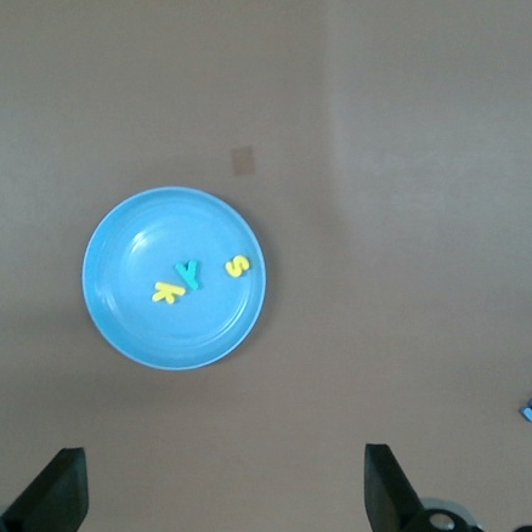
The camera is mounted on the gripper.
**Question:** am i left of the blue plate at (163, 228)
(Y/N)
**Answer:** N

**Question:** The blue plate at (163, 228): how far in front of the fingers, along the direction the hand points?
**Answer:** Around 36.5 centimetres to go.

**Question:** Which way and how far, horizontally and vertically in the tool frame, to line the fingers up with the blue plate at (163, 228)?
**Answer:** Move 9.5 centimetres left and 8.4 centimetres up.

